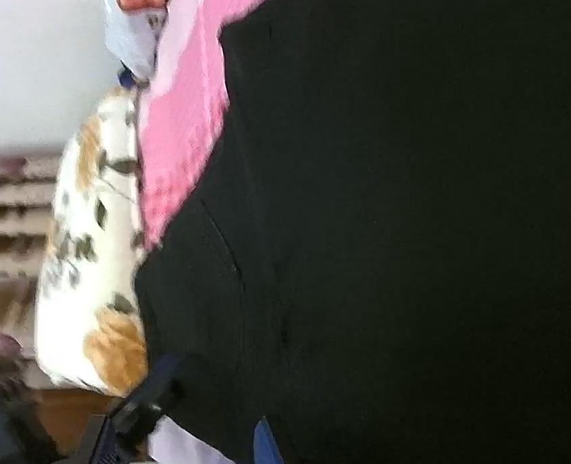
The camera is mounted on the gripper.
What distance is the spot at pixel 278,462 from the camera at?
Its depth is about 89mm.
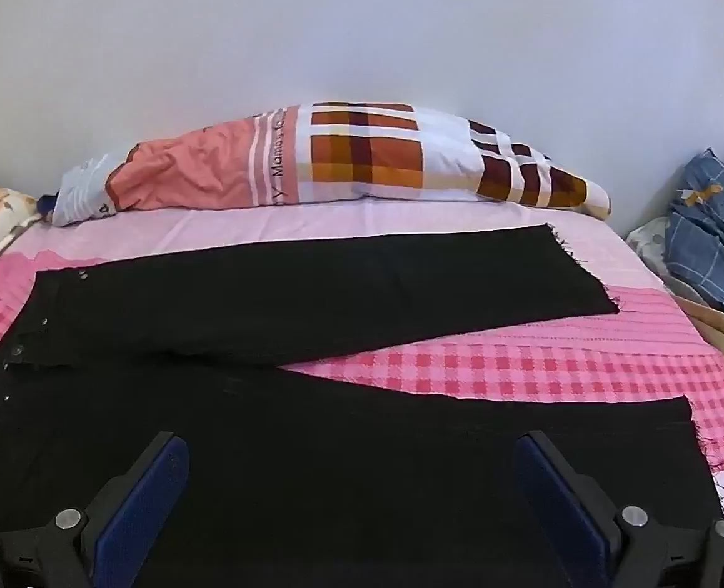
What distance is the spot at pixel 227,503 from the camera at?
Its depth is about 221mm.
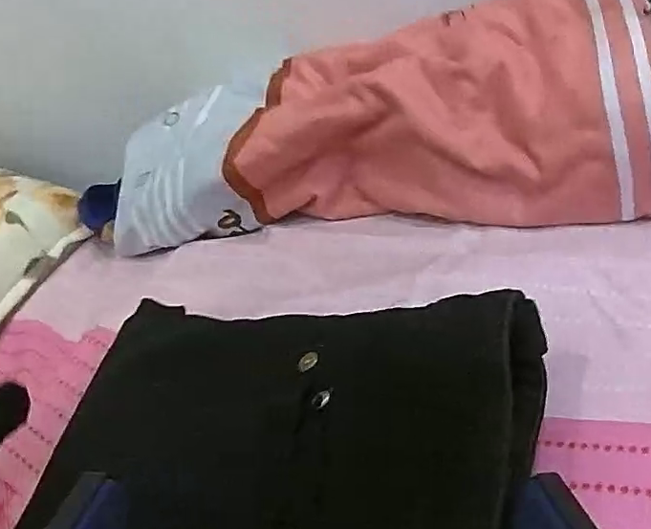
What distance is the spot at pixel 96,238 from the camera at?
Its depth is about 568mm.
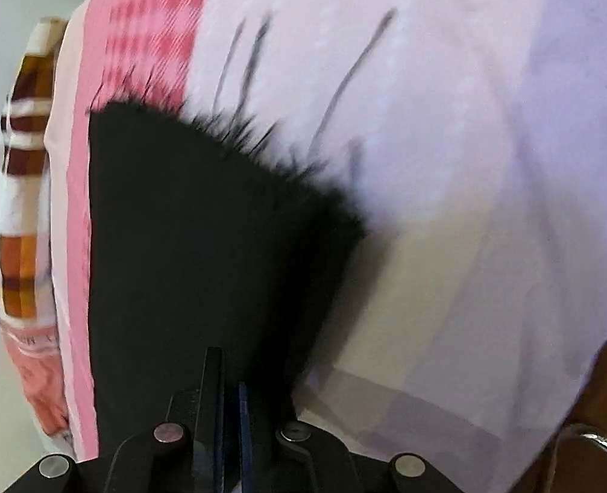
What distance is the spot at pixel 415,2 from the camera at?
Its depth is about 77mm.
